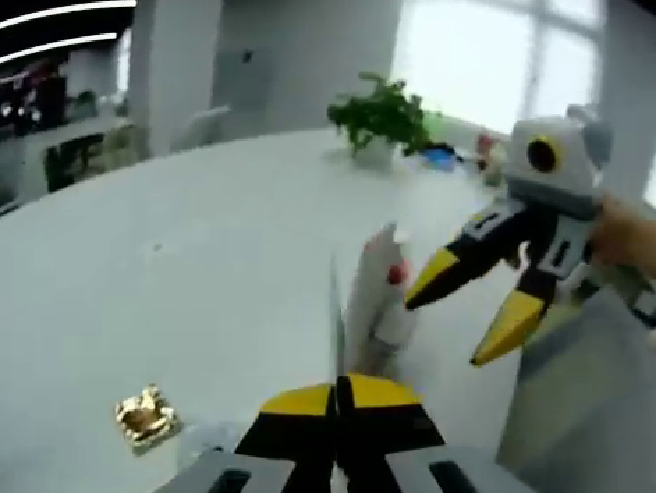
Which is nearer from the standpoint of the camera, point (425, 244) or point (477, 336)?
point (477, 336)

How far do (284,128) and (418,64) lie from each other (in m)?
1.555

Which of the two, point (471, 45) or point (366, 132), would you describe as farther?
point (471, 45)

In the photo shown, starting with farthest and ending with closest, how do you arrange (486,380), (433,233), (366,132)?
(366,132) → (433,233) → (486,380)

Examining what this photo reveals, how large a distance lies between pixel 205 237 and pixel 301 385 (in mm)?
350

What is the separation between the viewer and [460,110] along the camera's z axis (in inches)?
80.82

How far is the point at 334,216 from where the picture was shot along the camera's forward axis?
66.0 centimetres

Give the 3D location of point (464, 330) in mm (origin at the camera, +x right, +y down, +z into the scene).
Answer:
(200, 125, 392)

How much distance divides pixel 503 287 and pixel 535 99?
6.927 feet

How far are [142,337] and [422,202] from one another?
752mm

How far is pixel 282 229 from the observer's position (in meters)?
0.589

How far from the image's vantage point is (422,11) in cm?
180.6

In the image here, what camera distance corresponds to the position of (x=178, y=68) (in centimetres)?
215.5

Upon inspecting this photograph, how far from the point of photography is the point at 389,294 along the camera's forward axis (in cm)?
26.5

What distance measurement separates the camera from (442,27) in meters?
1.798

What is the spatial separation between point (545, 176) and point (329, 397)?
0.643 ft

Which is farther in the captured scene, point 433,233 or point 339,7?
point 339,7

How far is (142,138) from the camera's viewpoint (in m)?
2.305

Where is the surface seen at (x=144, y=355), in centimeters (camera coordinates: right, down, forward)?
(-22.3, 13.3, 29.2)

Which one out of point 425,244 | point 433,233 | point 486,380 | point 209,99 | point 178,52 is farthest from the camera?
point 209,99

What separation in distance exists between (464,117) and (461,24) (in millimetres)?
822

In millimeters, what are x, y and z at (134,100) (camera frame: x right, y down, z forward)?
(-1892, -1403, 2174)

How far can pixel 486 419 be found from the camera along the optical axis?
0.264m
